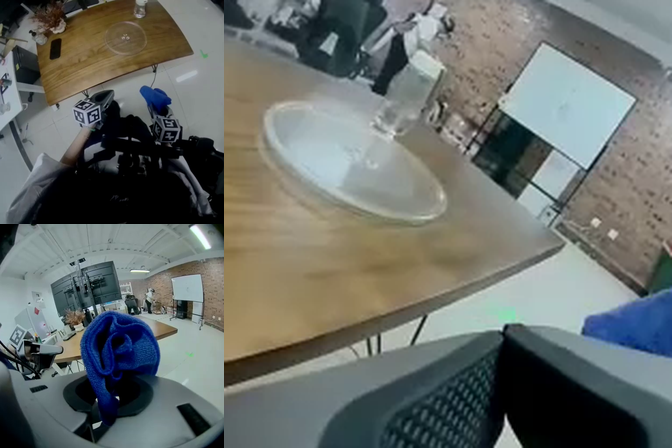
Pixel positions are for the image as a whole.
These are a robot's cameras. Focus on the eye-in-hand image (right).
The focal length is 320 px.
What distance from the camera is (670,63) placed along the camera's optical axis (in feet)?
9.49

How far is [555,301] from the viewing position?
2230mm

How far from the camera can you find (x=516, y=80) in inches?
122.42

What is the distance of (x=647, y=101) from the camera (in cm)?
308.2

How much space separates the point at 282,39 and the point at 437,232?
11.188 feet

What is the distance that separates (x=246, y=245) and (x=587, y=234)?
3743 millimetres

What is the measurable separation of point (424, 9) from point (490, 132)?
2.17 m

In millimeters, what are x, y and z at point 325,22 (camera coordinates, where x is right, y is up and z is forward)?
(-968, 1471, 2121)

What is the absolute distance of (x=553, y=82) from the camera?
295.2 cm

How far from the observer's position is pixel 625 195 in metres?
3.30

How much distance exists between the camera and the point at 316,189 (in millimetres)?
307

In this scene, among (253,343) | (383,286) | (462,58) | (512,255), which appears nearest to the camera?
(253,343)

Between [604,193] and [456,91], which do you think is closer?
[604,193]

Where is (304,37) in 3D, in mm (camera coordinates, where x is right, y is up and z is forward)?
(-1173, 1412, 2228)

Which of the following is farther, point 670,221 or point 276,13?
point 670,221

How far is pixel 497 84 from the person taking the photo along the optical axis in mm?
3826

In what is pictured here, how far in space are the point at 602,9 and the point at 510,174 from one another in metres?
2.40

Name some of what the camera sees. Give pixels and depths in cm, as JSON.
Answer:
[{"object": "plate", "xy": [351, 164], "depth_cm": 38.8}]
